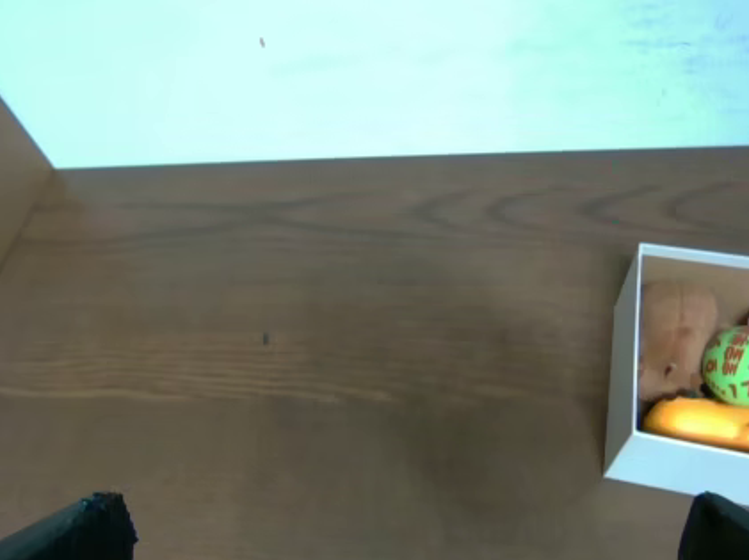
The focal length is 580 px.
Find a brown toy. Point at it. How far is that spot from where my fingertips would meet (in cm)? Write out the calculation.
Where the fingertips would meet: pixel (389, 525), depth ~ 9.5 cm
Brown toy: pixel (678, 303), depth ~ 49.1 cm
Forward = object depth - fingertip depth = 49.1 - 9.5 = 39.6 cm
Right of the fingertips ~ 24.3 cm
Down from the fingertips ~ -4.9 cm
Straight-line distance = sqrt(forward**2 + right**2 + down**2) = sqrt(39.6**2 + 24.3**2 + (-4.9)**2) = 46.7 cm
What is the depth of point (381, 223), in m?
0.695
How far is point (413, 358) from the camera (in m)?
0.589
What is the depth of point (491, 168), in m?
0.727
